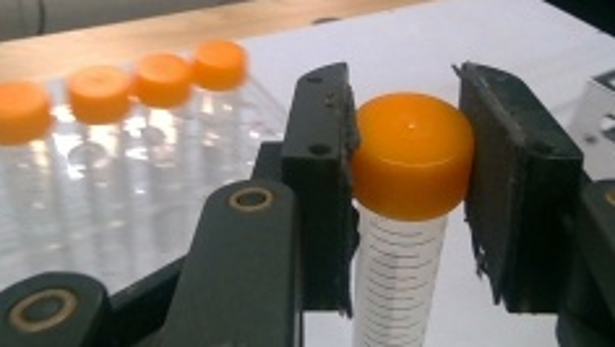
Please identify which of the orange-capped tube seen at (100, 84) and the orange cap seen at (413, 157) is nearest the camera.
The orange cap.
What's the straight distance from the orange cap seen at (413, 157) over to the orange-capped tube seen at (100, 84)?
~132 millimeters.
How wide should I open the fingers to get around the orange-capped tube seen at (100, 84)?
~19 millimeters.
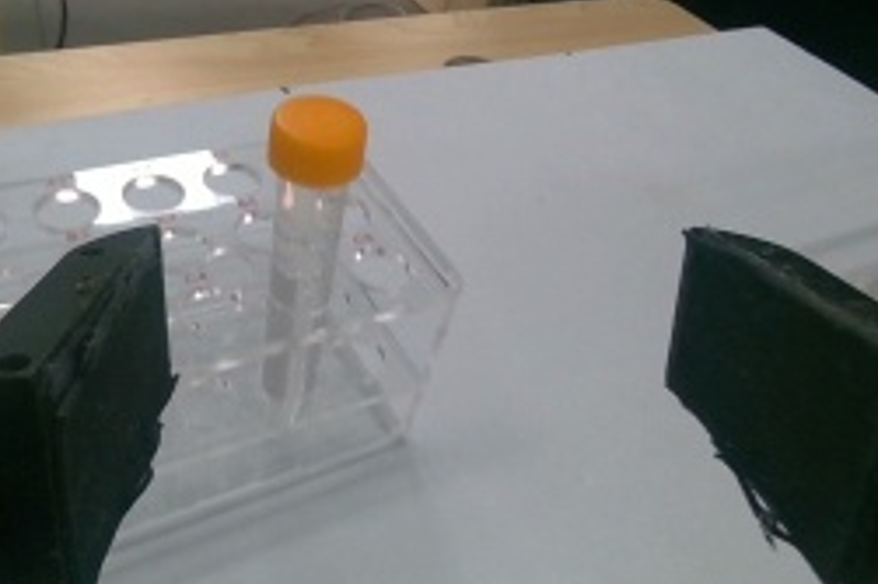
How wide should I open the fingers to get around the orange cap?
~20 millimeters.
